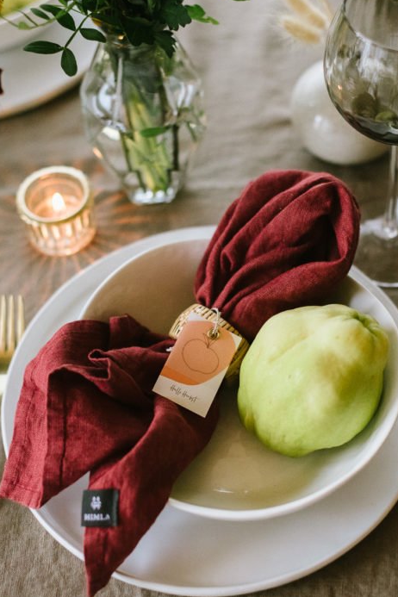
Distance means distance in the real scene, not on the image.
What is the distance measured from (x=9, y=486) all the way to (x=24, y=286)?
0.25 meters

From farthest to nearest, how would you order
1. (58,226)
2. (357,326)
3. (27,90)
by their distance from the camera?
1. (27,90)
2. (58,226)
3. (357,326)

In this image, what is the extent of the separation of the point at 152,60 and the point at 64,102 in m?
0.25

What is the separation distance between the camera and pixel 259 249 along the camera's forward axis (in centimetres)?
57

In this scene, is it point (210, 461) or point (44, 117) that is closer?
point (210, 461)

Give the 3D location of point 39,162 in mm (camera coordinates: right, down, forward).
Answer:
(-173, -148, 793)

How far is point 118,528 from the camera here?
454 millimetres

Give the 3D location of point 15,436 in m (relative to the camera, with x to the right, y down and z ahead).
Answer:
(-0.13, 0.10, 0.52)

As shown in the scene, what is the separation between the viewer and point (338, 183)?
54 cm

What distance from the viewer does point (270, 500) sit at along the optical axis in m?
0.50

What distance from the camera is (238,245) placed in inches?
22.6

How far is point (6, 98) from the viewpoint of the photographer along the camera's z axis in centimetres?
81

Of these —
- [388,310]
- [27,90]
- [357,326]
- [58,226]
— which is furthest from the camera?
[27,90]

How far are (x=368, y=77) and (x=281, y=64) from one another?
32 cm

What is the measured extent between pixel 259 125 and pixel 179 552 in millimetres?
477

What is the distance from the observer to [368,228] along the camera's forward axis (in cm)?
71

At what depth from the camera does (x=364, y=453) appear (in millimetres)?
477

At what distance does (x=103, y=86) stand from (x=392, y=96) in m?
0.26

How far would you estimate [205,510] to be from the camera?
1.54 ft

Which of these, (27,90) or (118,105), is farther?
(27,90)

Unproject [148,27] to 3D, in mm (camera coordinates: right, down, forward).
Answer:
(-37, -200, 536)

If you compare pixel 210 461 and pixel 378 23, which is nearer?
pixel 210 461

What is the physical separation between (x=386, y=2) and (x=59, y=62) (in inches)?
14.9
